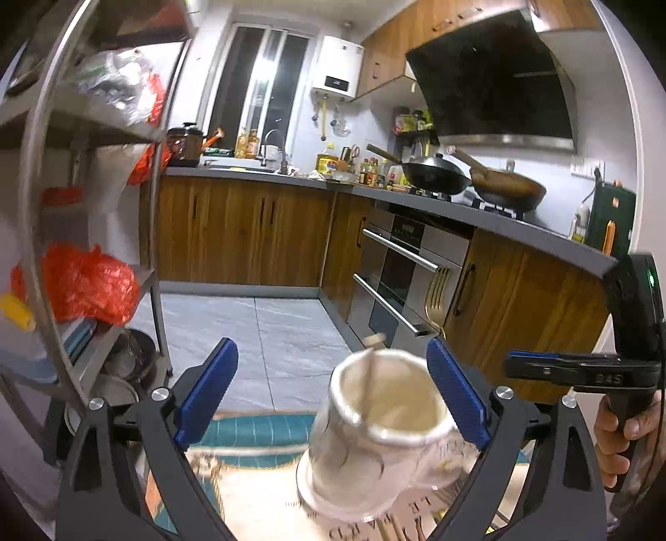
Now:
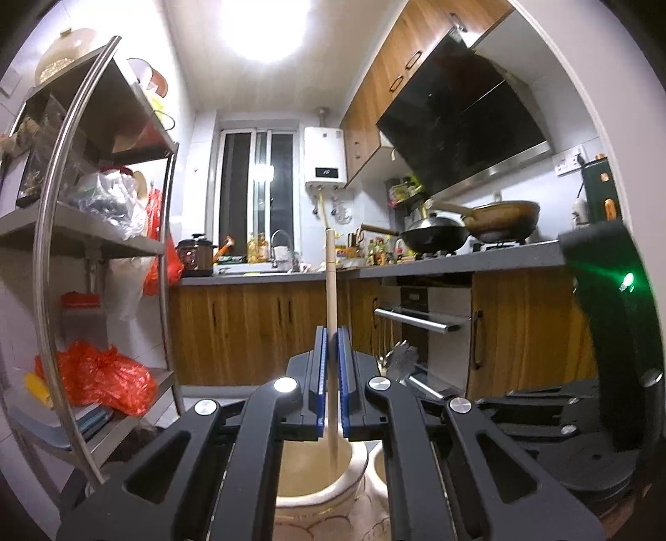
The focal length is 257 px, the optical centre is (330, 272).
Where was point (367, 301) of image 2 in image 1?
[354, 218]
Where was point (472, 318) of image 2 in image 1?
[464, 268]
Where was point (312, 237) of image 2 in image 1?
[305, 142]
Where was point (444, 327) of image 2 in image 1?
[435, 267]
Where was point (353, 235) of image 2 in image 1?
[348, 149]
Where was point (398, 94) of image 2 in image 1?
[441, 36]
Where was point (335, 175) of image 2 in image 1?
[345, 88]
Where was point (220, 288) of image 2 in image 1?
[205, 180]
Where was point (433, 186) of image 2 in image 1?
[442, 127]
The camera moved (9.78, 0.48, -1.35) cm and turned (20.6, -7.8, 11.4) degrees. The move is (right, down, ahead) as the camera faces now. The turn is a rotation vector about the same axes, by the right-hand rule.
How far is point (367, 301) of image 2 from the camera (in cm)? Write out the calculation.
Match in image 1: (354, 218)
Lens distortion: small
Corrected for the turn = (354, 218) rotated by (-20.6, 7.8, -11.4) degrees = (387, 304)
Shift in x = 387 - 367 = 20 px
Pixels from centre = 387 - 330 = 57 px
Depth = (focal length · move right - pixels from centre · move ahead) / shift = (257 · 9.78 - 57 · (-1.35)) / 20 = (2513.46 - (-76.95)) / 20 = 2590.41 / 20 = 129.5 cm
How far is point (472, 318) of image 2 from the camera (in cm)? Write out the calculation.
Match in image 1: (464, 268)
Lens distortion: too large to triangulate
Depth by eye ≈ 55.4 cm
